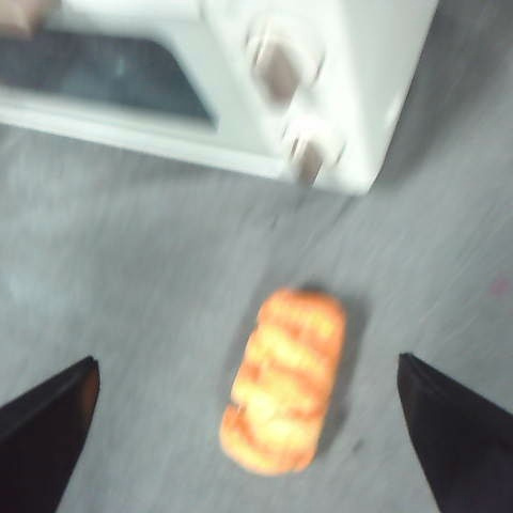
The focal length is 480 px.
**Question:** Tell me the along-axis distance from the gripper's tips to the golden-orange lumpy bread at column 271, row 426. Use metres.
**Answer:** 0.116 metres.

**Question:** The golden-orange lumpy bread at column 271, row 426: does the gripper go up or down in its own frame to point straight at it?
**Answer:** Down.

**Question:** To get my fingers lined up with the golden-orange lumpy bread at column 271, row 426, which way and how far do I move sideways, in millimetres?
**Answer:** Right: 13 millimetres.

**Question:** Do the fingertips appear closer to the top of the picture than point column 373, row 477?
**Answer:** Yes.

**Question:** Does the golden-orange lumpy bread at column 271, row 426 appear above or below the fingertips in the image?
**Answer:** Below.

